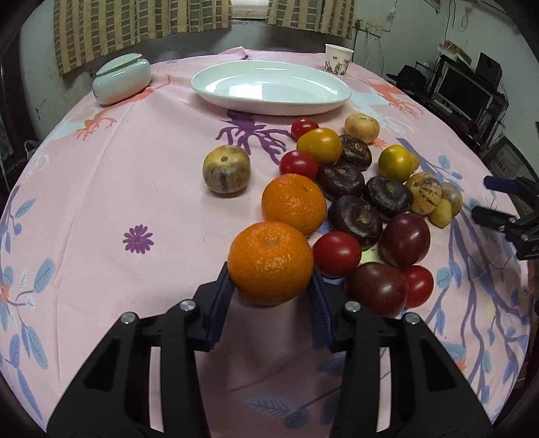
Operator: Suppose the paper cup and the brown round fruit at (379, 286) were shifted, keeping their distances from the camera, so it looked straight through both. Which would be in front, the paper cup or the brown round fruit at (379, 286)?
[A] the brown round fruit
[B] the paper cup
Robot: [A]
Operator: If a horizontal line sweeps down the photo from its top edge, which would it touch first, the paper cup or the orange at (270, 257)?
[A] the paper cup
[B] the orange
Robot: [A]
Operator: Sweeping your eyes right to left across the picture, which one do you see second, the brown round fruit at (379, 286) or the orange at (270, 257)?
[A] the orange
[B] the brown round fruit
Robot: [A]
Operator: Is the brown round fruit at (379, 286) farther from the right or left edge of the photo?
[A] right
[B] left
Robot: [B]
Operator: If a photographer sorted just the brown round fruit at (379, 286) and the paper cup into near and far layers, would the paper cup go in the foreground or the background?
[A] the foreground
[B] the background
Robot: [B]
